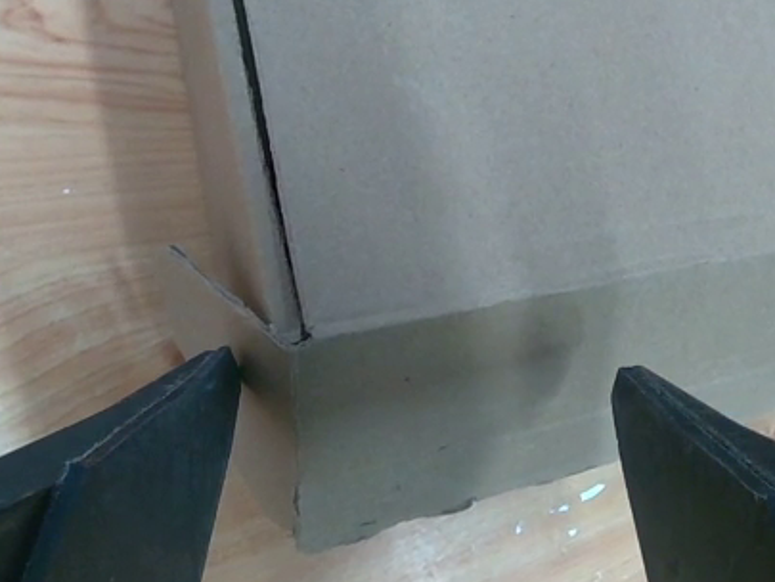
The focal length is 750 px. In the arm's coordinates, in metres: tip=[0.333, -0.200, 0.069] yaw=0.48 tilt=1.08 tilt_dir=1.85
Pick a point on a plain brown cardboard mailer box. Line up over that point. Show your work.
Plain brown cardboard mailer box: at (565, 100)
Going straight down, the gripper lands at: (423, 373)
Gap right in the image ~ 0.023 m
Gap up in the image ~ 0.055 m
Image right, in the arm's axes = (cos(yaw), sin(yaw)) = (cos(0.48), sin(0.48)) = (0.887, 0.462)
Image up, in the arm's axes = (-sin(yaw), cos(yaw)) = (-0.462, 0.887)
Move = gap right * image right + gap up * image up = 0.023 * (0.887, 0.462) + 0.055 * (-0.462, 0.887) = (-0.005, 0.059) m
Goal = tip + move = (0.333, -0.200) + (-0.005, 0.059) = (0.328, -0.141) m
Distance to move = sqrt((-0.005)**2 + 0.059**2) = 0.059 m
Lined up before the move (within 0.02 m)? 0.059 >= 0.02, so no
